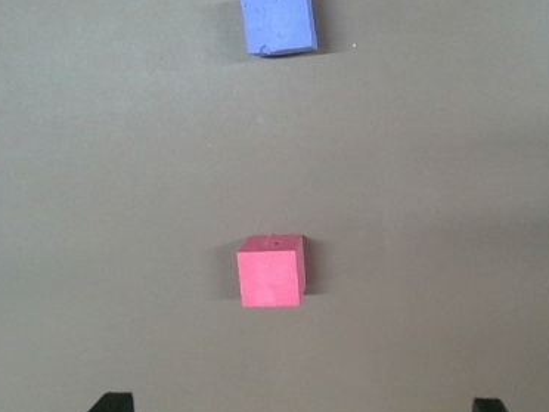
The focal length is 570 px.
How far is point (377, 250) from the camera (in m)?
0.627
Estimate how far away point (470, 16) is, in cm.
57.0
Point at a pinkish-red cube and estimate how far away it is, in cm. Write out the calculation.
Position in the image: (272, 270)
Endpoints: (271, 235), (271, 307)
Span in pixels = 307 - 235 = 72 px
Real span ≈ 7.7 cm
Depth = focal length · real span / span in pixels = 570 · 7.7 / 72 = 61.0 cm
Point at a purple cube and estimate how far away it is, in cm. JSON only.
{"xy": [276, 18], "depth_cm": 52.3}
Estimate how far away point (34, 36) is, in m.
0.593
